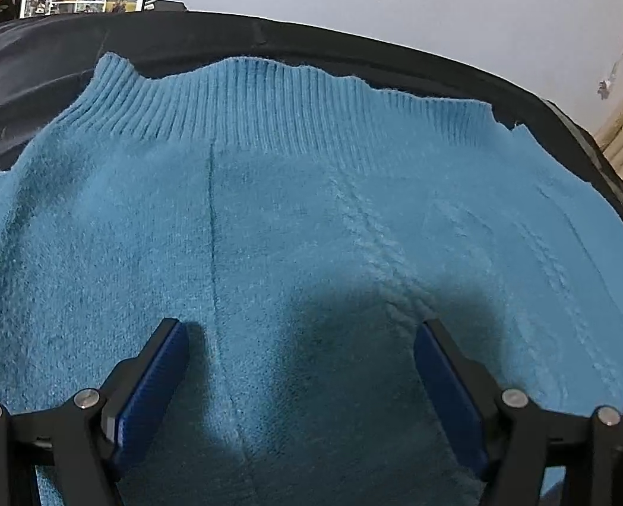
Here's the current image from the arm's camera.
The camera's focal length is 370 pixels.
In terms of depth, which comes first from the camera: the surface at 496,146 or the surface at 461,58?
the surface at 496,146
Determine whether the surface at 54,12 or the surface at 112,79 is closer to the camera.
the surface at 112,79
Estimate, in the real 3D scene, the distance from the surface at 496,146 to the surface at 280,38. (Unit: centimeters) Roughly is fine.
22cm
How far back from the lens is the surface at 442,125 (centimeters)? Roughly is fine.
24cm
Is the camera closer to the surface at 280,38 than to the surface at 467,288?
no
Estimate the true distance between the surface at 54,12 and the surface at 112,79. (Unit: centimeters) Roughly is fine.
61cm
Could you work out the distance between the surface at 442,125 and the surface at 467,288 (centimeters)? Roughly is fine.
14cm
